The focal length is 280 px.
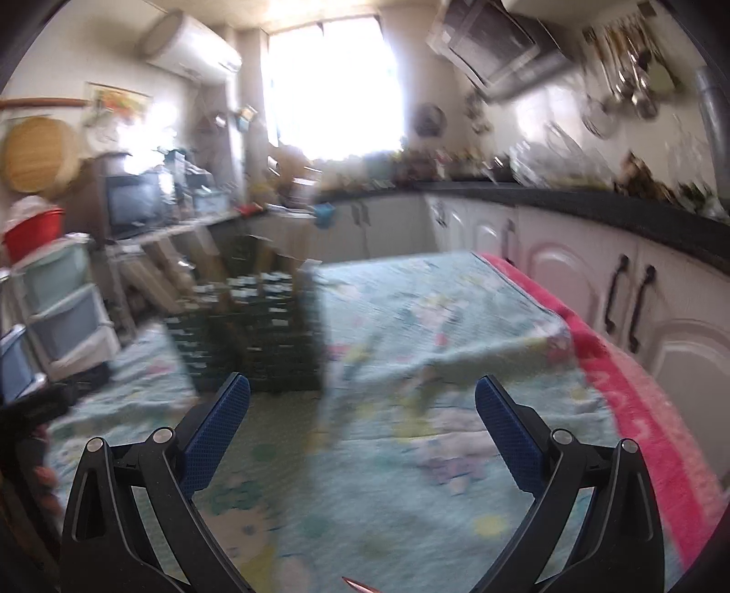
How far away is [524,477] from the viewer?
6.0cm

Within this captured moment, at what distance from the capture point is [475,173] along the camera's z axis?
1581mm

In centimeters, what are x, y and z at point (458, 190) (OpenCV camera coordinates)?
(36.4, -41.6, 96.3)

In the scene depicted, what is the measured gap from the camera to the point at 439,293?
467 mm

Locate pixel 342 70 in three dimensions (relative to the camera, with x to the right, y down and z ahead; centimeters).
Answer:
(-18.0, -208.3, 190.6)

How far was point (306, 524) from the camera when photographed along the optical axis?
0.446ft

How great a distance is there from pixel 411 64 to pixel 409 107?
0.468 meters

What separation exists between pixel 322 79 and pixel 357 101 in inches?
16.13

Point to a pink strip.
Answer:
(639, 402)

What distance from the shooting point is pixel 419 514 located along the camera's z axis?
0.135 meters

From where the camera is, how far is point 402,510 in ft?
0.459

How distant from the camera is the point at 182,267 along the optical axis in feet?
0.808

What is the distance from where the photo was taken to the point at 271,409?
0.826 ft

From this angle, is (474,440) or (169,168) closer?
(474,440)

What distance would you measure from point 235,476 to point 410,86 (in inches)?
104.25

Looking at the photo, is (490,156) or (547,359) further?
(490,156)

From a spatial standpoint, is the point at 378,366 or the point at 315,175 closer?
the point at 378,366

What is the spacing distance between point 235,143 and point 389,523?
2441 mm
